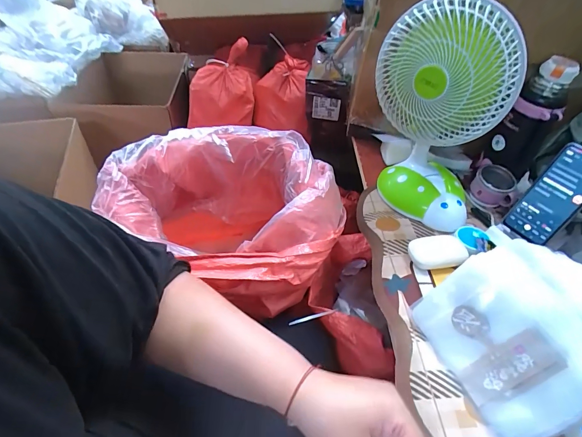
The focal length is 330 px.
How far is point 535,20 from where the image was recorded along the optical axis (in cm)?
54.7

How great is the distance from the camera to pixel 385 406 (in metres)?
0.282

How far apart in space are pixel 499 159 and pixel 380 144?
0.826 ft

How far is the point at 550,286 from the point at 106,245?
487 mm

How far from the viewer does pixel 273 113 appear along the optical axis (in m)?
1.002

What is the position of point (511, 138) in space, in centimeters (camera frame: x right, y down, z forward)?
(42.6, -15.4, 62.7)

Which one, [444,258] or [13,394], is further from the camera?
[444,258]

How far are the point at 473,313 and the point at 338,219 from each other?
24.3cm

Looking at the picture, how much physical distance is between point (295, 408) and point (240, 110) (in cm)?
84.7

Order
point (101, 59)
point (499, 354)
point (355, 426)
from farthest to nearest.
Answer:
point (101, 59) → point (499, 354) → point (355, 426)

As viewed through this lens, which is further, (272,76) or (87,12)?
(87,12)

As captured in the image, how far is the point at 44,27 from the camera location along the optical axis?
1.296 m

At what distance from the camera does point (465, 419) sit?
0.375 m

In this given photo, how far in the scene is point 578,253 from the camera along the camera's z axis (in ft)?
1.631

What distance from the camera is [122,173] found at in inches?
23.56

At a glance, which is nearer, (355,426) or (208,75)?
(355,426)

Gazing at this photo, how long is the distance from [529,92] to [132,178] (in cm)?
71.9

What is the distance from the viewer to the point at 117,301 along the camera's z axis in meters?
0.288

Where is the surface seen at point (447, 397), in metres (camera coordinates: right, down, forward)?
(0.184, 0.211, 0.392)

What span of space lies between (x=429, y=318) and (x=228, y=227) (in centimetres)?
44.3

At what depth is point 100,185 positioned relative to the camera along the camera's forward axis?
0.596 metres

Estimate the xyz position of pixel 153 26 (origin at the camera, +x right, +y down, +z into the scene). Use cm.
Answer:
(-72.3, -101.2, 175.8)

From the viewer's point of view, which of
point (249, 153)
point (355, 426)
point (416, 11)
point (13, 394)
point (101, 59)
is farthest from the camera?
point (101, 59)
